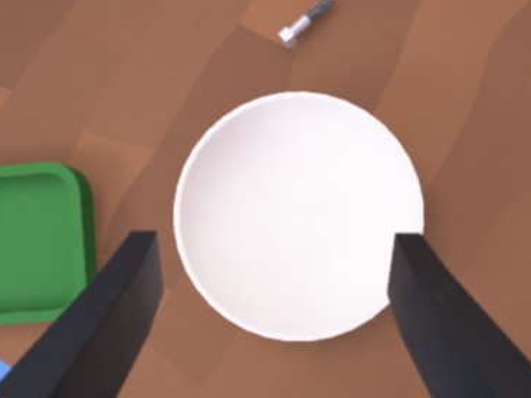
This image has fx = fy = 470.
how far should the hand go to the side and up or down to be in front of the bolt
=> Right 0.02 m, up 0.04 m
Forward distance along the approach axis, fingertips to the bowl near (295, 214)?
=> About 0.18 m
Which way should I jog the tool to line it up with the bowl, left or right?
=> Right
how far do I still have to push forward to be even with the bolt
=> About 0.24 m
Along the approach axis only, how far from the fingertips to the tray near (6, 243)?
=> About 0.19 m
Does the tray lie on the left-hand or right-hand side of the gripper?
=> Left
